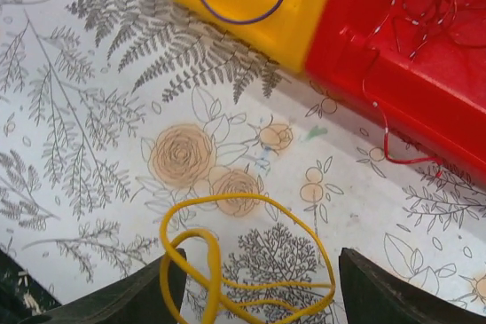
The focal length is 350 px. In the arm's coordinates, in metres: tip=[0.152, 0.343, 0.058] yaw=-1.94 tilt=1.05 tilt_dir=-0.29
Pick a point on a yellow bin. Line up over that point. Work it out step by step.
Yellow bin: pixel (284, 35)
Going straight down, the gripper lands at: (274, 261)
Gap right in the picture ≈ 0.011 m
Gap up in the picture ≈ 0.108 m
Picture right, in the arm's axes = (cos(yaw), sin(yaw)) = (cos(-1.94), sin(-1.94)) = (-0.361, -0.933)
Picture up, in the arm's axes = (-sin(yaw), cos(yaw)) = (0.933, -0.361)
Move = gap right * picture right + gap up * picture up = 0.011 * (-0.361, -0.933) + 0.108 * (0.933, -0.361) = (0.097, -0.049) m
Target = tip + move = (0.152, 0.343) + (0.097, -0.049) = (0.249, 0.294) m
Length of the move = sqrt(0.097^2 + (-0.049)^2) = 0.109 m
Lined up already (within 0.02 m)? 0.109 >= 0.02, so no
